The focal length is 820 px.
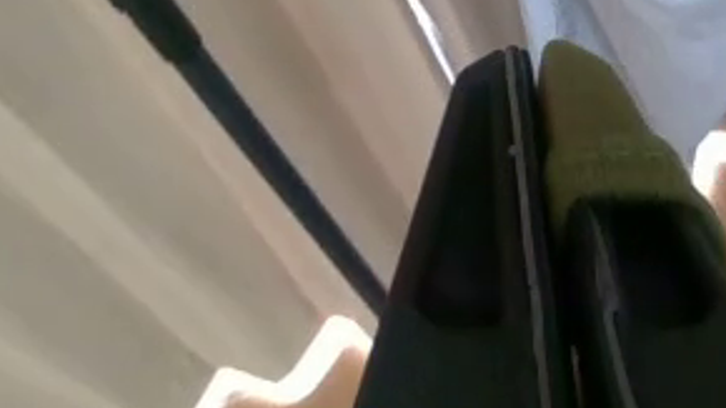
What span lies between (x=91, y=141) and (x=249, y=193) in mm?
194

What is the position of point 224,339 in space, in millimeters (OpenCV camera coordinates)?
(-191, 185, 1203)

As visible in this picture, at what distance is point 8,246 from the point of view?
0.98m

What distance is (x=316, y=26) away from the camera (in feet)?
2.84

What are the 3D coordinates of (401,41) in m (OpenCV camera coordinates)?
(0.041, -0.175, 0.871)

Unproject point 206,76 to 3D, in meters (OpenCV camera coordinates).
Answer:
(-0.099, -0.082, 0.531)

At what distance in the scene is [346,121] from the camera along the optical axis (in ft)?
3.19

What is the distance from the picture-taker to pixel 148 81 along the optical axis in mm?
872

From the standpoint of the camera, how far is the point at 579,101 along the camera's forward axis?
0.320 feet

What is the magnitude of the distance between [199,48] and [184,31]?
0.72 inches

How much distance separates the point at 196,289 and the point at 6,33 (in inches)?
16.84

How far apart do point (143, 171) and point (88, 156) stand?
0.06 m

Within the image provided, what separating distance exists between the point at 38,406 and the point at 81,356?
0.367 feet

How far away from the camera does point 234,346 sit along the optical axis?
122.1cm

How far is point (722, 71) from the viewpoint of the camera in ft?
2.07

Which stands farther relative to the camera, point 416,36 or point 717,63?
point 416,36

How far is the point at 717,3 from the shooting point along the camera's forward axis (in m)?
0.56

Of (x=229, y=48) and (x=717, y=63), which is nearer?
(x=717, y=63)

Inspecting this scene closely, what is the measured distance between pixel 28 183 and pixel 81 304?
0.687ft

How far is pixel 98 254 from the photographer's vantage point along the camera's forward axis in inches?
40.31
